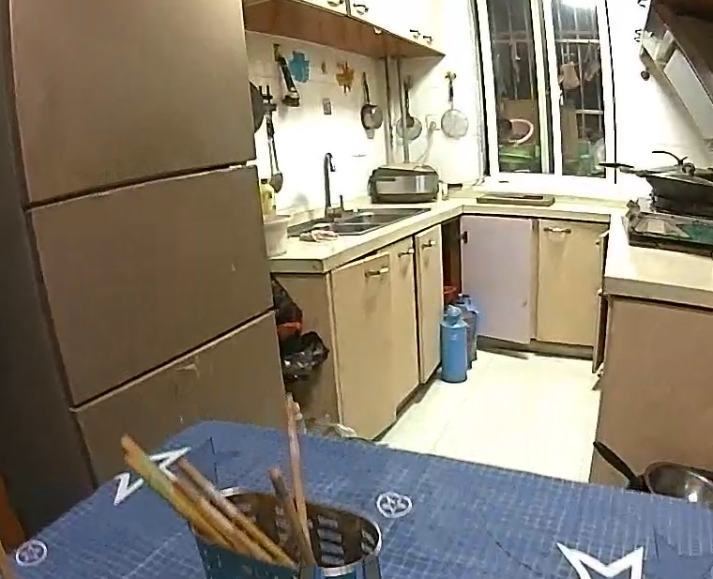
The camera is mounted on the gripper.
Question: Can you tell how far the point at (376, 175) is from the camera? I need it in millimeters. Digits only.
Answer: 3133

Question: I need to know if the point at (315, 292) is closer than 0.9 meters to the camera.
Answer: no

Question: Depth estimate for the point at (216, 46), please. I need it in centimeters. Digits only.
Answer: 111.9

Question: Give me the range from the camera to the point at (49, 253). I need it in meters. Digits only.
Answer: 0.830

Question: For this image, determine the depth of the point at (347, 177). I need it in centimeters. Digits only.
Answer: 295.7

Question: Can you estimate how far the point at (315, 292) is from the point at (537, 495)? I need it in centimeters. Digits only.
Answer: 119.7

